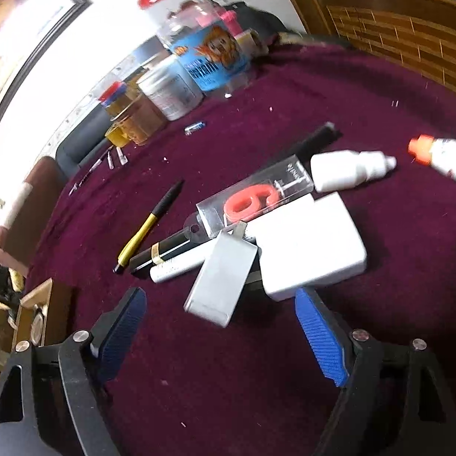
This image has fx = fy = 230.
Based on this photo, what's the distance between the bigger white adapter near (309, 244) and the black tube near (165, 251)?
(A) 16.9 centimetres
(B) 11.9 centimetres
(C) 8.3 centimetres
B
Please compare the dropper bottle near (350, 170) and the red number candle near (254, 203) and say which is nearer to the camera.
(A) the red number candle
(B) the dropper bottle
B
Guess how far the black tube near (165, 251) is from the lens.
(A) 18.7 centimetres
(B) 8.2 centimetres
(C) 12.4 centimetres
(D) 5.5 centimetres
A
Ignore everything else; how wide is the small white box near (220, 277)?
2.5 centimetres.
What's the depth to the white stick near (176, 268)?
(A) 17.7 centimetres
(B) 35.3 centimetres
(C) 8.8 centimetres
A
